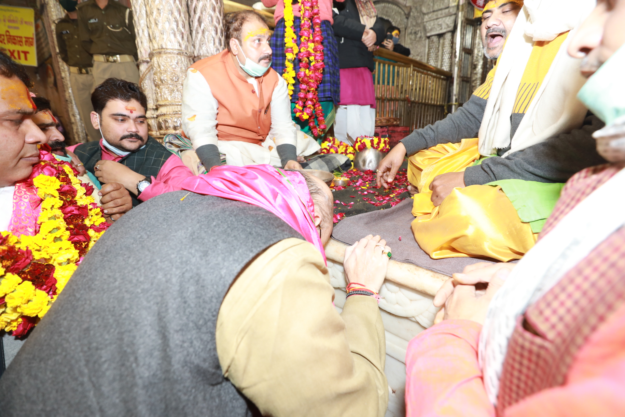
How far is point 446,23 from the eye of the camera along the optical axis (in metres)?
8.95

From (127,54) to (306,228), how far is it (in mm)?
5161

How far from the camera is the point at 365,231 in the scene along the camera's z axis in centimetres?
171

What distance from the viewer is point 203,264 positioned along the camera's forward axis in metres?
0.69

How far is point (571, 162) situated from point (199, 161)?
2438mm

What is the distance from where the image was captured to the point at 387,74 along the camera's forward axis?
22.2 feet

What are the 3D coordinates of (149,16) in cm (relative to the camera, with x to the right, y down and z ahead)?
(-164, -194, 307)

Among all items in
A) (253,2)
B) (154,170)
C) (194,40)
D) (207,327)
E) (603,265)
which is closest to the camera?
(603,265)

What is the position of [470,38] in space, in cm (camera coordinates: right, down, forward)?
(474, -510, 913)

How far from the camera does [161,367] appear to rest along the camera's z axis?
0.66 m

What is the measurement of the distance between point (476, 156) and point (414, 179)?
1.42 feet

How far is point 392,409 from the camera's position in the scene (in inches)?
58.9

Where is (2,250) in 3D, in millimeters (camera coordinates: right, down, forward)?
(-1186, 159, 1166)

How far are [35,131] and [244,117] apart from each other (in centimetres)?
156

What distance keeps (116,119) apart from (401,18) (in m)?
10.4

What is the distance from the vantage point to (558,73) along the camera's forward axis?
4.16 ft

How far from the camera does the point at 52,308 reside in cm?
77

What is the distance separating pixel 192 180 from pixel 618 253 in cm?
99

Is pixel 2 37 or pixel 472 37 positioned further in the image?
pixel 472 37

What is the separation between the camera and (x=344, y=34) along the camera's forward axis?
403 cm

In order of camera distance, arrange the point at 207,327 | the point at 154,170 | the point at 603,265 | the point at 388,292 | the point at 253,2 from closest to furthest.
the point at 603,265, the point at 207,327, the point at 388,292, the point at 154,170, the point at 253,2

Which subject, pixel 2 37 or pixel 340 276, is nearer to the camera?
pixel 340 276

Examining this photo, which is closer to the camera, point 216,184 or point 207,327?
point 207,327
